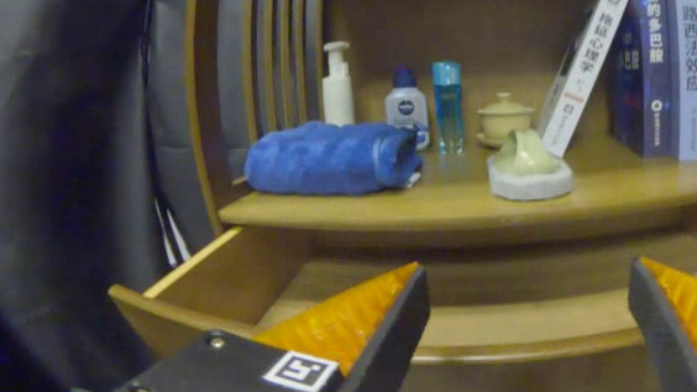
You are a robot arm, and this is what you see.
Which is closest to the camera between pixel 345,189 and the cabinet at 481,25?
pixel 345,189
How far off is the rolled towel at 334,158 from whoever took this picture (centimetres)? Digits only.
39
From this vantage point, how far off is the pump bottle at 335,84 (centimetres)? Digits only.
57
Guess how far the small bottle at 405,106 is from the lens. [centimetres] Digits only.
57
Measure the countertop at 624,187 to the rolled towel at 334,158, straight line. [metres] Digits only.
0.27
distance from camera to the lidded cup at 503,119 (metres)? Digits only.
0.50
